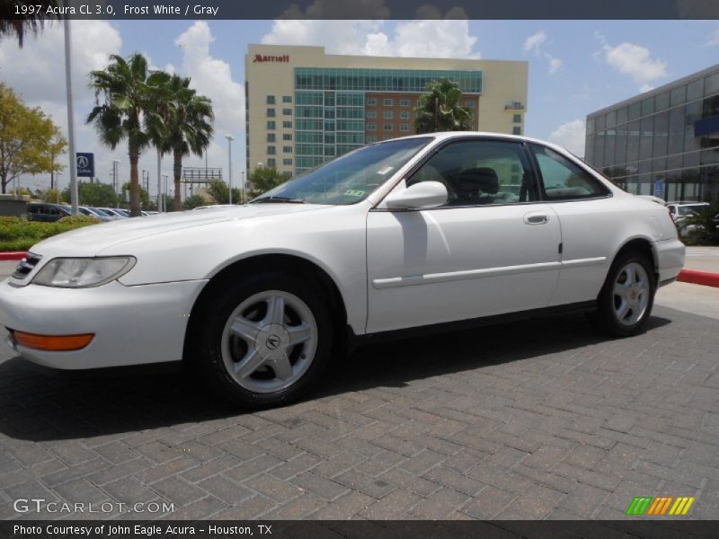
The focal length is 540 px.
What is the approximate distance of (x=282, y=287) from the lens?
2.83 m

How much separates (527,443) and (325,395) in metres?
1.15

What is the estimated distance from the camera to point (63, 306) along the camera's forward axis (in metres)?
2.42

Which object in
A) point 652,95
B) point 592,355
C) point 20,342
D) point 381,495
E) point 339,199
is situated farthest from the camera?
point 652,95

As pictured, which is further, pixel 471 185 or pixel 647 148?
pixel 647 148

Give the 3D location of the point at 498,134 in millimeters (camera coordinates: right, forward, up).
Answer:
(992, 3871, 966)

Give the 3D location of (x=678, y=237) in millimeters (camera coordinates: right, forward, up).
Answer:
(2777, 4723, 278)

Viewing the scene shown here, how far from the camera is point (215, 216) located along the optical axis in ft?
9.91

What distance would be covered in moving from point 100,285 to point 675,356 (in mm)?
3815

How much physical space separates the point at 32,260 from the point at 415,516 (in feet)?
7.42

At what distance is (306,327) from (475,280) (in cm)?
118

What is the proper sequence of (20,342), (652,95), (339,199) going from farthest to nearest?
(652,95) → (339,199) → (20,342)

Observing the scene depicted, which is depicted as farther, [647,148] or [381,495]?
[647,148]

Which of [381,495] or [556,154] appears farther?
[556,154]

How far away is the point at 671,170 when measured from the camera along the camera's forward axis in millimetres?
26312

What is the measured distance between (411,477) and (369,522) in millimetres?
355

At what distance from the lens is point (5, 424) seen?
8.75 ft

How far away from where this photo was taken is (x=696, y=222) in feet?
54.9

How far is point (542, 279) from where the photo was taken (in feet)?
12.4

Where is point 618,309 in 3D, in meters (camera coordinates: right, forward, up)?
(2.08, 4.34, -0.32)

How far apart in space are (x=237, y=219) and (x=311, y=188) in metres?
0.90

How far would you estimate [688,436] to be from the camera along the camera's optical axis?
102 inches

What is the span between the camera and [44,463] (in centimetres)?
227
